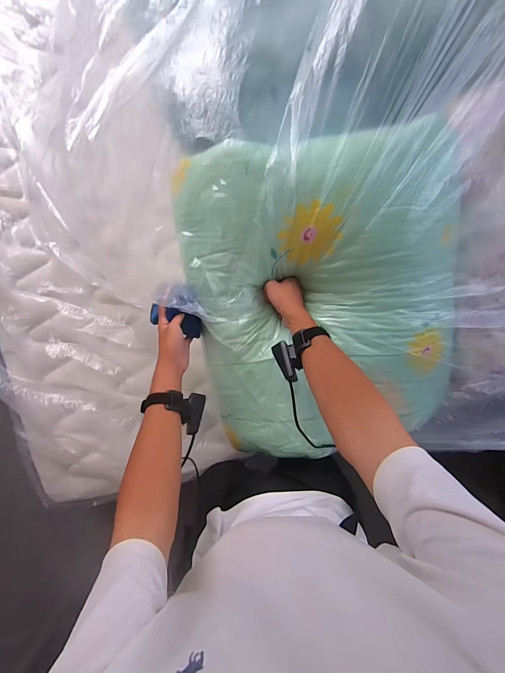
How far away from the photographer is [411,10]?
0.447m

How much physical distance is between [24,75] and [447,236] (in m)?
1.151

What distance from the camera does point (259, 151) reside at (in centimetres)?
51.3

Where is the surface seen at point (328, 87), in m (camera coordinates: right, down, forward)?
(0.122, -0.398, 0.480)

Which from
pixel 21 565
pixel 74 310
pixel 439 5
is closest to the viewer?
pixel 439 5

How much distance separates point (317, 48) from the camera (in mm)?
488

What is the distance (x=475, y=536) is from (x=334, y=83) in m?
0.608

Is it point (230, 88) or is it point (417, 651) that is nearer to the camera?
point (417, 651)

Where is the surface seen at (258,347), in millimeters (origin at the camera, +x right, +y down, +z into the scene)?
(12, 22, 614)

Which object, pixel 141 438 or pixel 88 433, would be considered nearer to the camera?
pixel 141 438

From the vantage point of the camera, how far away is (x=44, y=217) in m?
0.811

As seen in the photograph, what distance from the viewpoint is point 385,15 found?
0.449 m

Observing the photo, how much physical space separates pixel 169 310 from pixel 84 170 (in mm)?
351

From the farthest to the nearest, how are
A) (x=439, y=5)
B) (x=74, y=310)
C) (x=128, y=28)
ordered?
(x=74, y=310), (x=128, y=28), (x=439, y=5)

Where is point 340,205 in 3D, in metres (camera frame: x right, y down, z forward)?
(0.154, -0.228, 0.525)

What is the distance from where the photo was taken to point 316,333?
49.5 cm

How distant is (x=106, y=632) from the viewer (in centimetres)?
25.2

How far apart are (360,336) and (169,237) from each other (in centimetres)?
42.7

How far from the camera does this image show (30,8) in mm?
815

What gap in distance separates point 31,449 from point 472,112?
1.366 m

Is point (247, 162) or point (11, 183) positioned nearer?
point (247, 162)

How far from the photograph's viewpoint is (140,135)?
1.808 ft

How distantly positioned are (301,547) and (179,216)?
55.8cm
